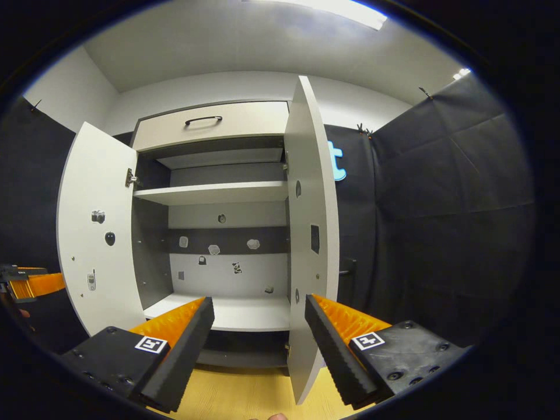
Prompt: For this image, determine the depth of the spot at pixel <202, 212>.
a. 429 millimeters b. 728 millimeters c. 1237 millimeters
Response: b. 728 millimeters

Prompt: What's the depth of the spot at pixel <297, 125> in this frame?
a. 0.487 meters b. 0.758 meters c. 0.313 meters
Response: c. 0.313 meters

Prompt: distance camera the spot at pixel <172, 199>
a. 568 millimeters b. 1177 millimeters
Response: a. 568 millimeters

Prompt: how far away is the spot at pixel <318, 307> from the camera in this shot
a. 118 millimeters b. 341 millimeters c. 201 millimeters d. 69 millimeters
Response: a. 118 millimeters

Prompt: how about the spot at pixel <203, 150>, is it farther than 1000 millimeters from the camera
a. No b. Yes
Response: a. No

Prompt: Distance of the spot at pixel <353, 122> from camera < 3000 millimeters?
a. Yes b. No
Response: a. Yes

